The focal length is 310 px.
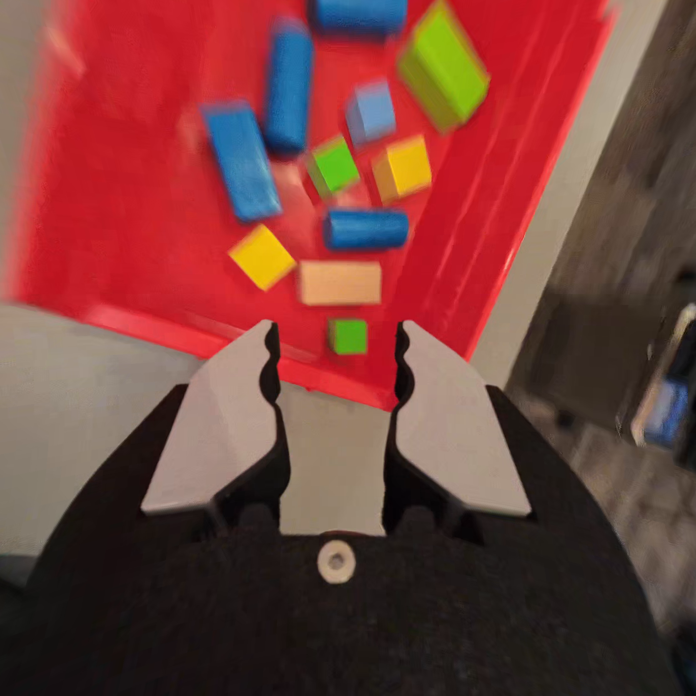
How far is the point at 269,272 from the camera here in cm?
20.9

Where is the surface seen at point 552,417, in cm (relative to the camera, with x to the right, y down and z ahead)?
(90.4, 30.7, 139.3)

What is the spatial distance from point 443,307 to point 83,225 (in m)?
0.204

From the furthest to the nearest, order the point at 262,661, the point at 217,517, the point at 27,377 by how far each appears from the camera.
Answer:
1. the point at 27,377
2. the point at 217,517
3. the point at 262,661

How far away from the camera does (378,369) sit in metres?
0.257

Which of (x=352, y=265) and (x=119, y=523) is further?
(x=352, y=265)

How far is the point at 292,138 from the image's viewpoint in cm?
19.7

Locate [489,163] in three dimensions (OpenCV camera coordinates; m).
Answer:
(0.097, -0.127, 0.216)

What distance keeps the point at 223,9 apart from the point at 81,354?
241 mm

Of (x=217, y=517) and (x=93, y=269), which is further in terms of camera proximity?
(x=93, y=269)

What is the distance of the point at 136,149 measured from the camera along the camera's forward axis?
15.8 cm

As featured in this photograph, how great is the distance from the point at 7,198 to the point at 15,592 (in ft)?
1.196

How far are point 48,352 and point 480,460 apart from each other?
268 mm

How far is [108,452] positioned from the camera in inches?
8.97

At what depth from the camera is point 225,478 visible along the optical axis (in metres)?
0.065

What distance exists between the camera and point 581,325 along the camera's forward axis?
3.855ft

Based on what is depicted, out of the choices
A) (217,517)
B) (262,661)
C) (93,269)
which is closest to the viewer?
(262,661)

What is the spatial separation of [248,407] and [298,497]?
0.240m

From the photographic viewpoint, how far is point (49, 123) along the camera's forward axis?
0.345 ft

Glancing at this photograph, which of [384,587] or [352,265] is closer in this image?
[384,587]

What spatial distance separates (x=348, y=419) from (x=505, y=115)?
0.261m

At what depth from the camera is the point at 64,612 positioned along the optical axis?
0.046 metres

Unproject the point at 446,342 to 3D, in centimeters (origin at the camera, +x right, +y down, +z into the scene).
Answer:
(6.5, -0.4, 20.7)
